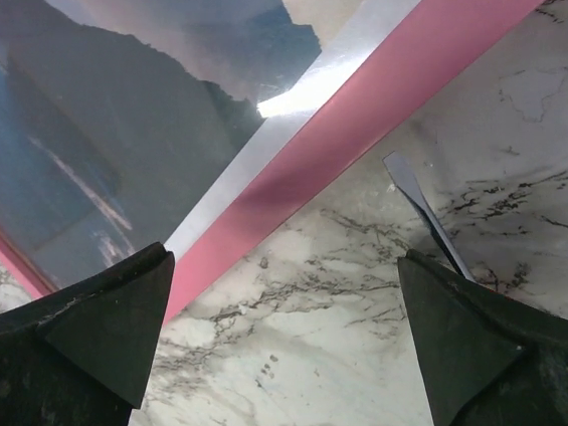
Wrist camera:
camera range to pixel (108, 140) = 20 cm
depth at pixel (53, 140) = 22 cm
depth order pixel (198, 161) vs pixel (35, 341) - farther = pixel (198, 161)
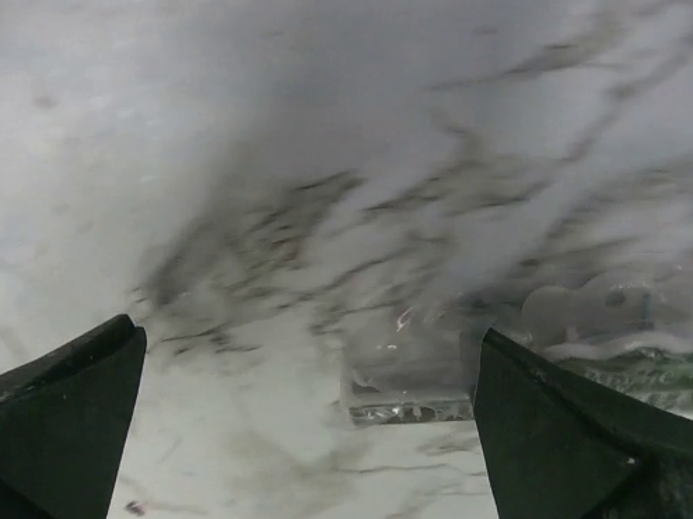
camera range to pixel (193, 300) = 15 cm
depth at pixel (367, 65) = 12 cm
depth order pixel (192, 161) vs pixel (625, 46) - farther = pixel (192, 161)
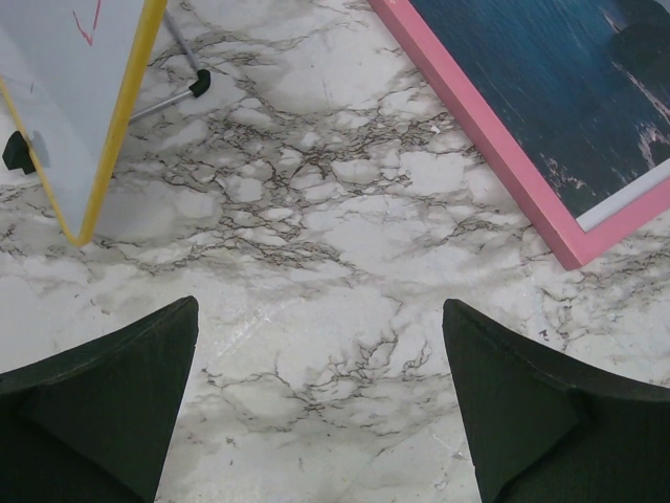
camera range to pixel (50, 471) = 7 cm
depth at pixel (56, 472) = 7 cm
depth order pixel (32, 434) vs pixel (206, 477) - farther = pixel (206, 477)
